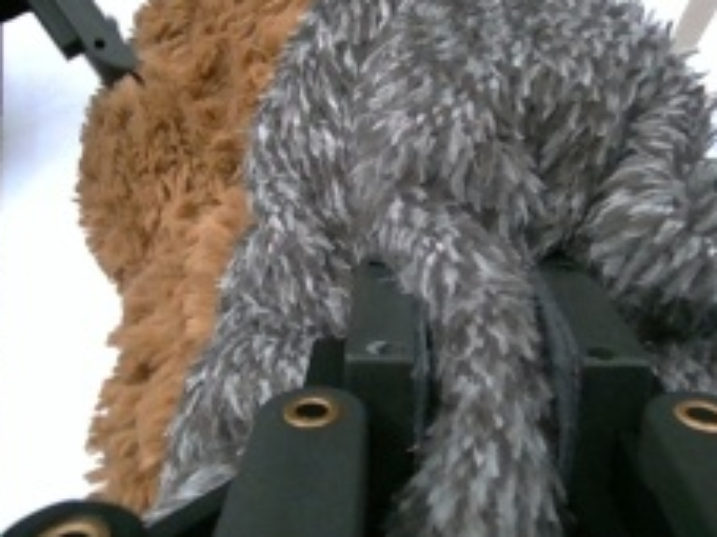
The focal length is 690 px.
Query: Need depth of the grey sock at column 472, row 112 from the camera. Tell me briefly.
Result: It's 9.4 centimeters away.
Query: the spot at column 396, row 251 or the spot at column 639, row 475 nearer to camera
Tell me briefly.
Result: Pretty sure it's the spot at column 639, row 475.
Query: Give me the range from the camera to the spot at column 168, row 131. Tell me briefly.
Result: Around 19.2 centimeters.
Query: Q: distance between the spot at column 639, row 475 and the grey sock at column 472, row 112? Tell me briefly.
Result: Estimated: 5.2 centimeters.
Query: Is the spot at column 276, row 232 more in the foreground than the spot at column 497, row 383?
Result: No.
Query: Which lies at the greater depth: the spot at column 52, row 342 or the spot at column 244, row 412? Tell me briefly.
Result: The spot at column 52, row 342 is farther.
